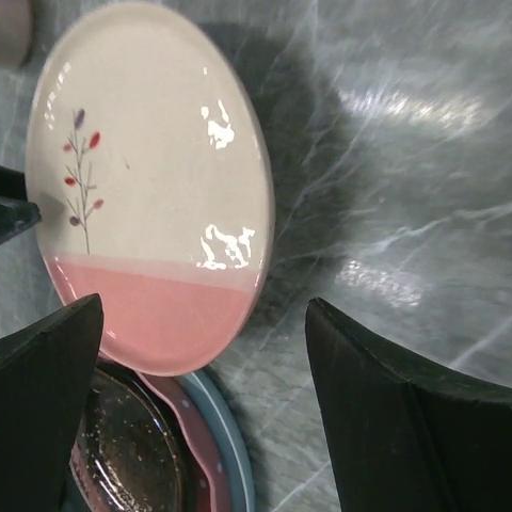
sensor-to-black speckled plate at [130, 461] distance	33.5 cm
fingertip plane to the cream plate at [149, 180]	9.6 cm
fingertip-to-cream plate at [149, 180] lateral offset	Left 3.2 cm
the black speckled plate at [130, 461] left-right offset from the jaws	Left 6.3 cm
